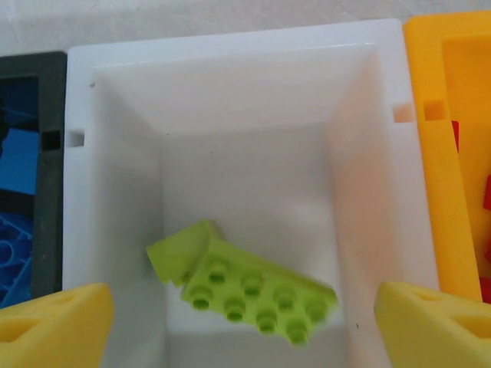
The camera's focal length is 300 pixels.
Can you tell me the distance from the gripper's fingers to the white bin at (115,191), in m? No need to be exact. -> 0.06 m
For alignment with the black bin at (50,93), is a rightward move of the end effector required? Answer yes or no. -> No
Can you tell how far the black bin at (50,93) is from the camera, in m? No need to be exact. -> 0.10 m
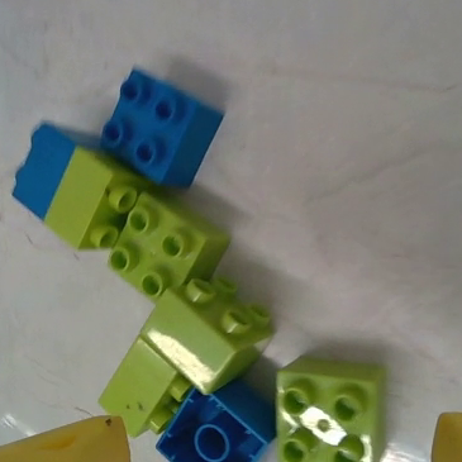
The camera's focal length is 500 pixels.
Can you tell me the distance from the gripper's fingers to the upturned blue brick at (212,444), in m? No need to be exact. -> 0.09 m
